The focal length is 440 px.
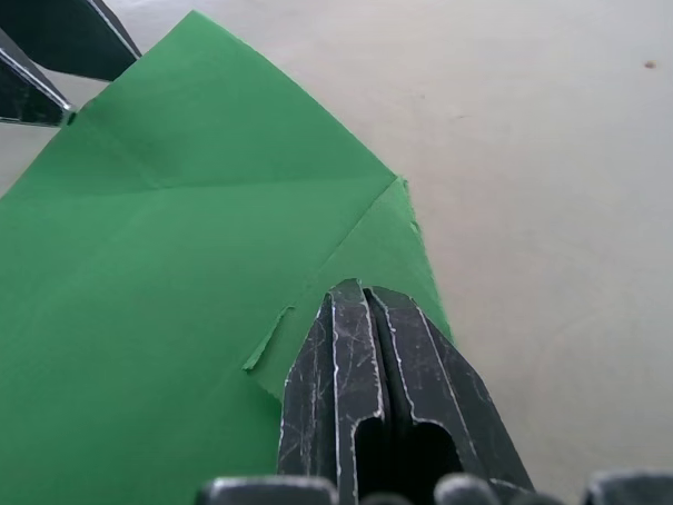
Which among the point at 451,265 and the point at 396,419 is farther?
the point at 451,265

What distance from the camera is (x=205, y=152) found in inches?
5.26

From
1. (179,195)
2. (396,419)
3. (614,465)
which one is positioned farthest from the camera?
(179,195)

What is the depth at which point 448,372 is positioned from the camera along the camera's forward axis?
0.214 feet

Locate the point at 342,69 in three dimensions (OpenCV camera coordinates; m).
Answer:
(0.002, -0.072, 0.169)

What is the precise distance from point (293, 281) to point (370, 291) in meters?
0.03

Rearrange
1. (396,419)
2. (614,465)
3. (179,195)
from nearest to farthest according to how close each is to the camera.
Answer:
(396,419), (614,465), (179,195)

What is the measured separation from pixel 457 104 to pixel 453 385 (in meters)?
0.12

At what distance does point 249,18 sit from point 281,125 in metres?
0.09

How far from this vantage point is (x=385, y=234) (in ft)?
0.39

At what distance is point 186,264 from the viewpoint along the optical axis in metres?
0.12

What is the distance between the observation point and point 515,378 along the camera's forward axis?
0.10m

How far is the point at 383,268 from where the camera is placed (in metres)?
0.11

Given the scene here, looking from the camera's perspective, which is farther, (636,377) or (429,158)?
(429,158)

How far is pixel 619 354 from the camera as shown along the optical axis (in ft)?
0.34

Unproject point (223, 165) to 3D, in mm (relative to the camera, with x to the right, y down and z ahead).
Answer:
(-34, -27, 132)

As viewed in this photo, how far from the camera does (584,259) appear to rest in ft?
0.39

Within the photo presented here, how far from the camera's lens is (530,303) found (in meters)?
0.11

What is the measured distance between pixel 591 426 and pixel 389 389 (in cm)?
6.1

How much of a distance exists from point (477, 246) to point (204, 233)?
0.08 m

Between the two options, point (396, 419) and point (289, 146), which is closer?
point (396, 419)

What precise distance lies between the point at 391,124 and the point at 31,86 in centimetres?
10.5

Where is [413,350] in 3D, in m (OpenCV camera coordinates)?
(0.012, 0.015, 0.067)
